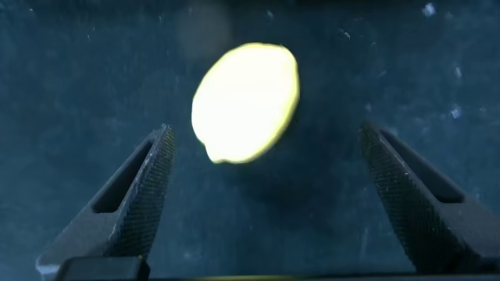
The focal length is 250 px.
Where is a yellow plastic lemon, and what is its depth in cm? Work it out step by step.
Pixel: (245, 100)
Edges: (245, 44), (245, 161)
Size in the image = 161 − 44 = 117 px
Real size ≈ 7.8 cm
Distance from the camera = focal length × real size / size in the image = 250 × 7.8 / 117 = 16.7 cm
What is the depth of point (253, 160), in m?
0.23
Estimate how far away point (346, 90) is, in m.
0.21
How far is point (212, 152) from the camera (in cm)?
16.8
